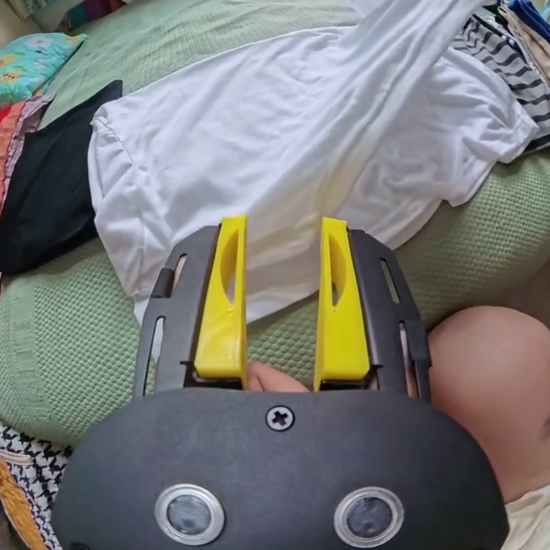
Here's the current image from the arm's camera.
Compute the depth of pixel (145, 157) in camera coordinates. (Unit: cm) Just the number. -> 21.6
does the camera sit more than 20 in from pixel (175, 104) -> no
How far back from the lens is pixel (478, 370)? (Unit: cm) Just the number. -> 13.7
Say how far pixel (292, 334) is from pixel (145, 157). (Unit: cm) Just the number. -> 22.7
